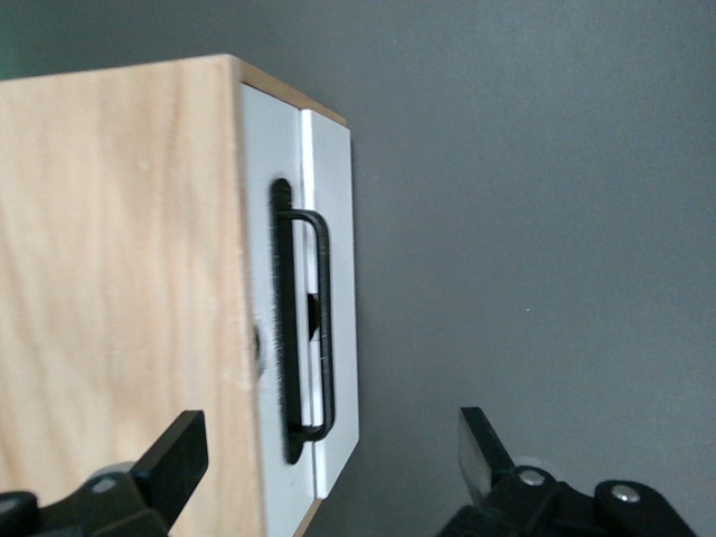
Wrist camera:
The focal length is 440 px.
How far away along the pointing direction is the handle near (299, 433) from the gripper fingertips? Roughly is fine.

147 millimeters

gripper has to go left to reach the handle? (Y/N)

Y

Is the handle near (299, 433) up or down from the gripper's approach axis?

down

